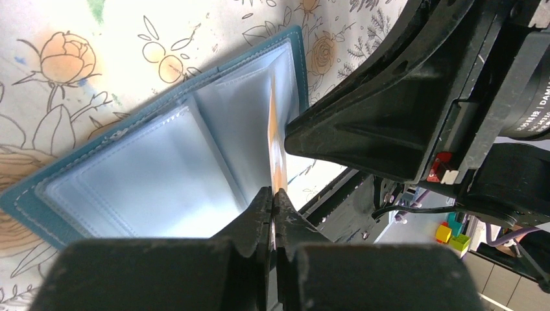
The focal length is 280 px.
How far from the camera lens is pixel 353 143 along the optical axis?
0.164 m

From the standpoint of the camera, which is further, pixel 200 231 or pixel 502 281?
pixel 502 281

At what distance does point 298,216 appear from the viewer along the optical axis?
102 mm

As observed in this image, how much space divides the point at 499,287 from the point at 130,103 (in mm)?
5432

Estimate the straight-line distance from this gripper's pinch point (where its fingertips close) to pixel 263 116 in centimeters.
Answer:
4.9

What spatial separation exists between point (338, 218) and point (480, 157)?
16.6 centimetres

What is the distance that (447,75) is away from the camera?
0.420 ft

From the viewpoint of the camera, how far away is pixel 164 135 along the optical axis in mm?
129

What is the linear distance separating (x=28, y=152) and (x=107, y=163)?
0.026 metres

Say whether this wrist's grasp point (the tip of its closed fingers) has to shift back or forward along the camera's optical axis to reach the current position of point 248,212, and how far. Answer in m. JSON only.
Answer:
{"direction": "back", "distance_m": 0.045}

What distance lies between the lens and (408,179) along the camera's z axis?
15.8 centimetres

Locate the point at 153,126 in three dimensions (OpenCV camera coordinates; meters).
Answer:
(-0.055, -0.015, 0.124)

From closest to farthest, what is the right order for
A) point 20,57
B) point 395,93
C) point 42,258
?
point 20,57 → point 42,258 → point 395,93

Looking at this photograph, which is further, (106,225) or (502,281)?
(502,281)

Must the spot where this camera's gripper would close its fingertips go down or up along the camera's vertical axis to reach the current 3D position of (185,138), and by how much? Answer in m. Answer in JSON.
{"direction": "up", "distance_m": 0.029}

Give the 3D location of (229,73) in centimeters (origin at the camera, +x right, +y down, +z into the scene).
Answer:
(-2.5, -4.5, 14.6)

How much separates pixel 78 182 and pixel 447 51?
0.549 feet

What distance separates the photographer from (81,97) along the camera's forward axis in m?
0.108

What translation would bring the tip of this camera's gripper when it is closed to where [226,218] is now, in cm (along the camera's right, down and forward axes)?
(-2.9, 1.8, 2.3)

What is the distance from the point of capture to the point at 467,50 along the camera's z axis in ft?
0.384

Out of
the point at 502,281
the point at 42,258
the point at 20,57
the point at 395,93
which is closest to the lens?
the point at 20,57

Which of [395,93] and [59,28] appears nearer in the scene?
[59,28]

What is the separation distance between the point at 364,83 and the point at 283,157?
0.218ft

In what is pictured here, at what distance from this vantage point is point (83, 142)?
4.45 inches

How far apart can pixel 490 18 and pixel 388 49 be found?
5.0cm

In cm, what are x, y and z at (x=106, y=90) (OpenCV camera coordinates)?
(-6.9, -2.8, 11.3)

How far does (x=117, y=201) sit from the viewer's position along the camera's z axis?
12.3 cm
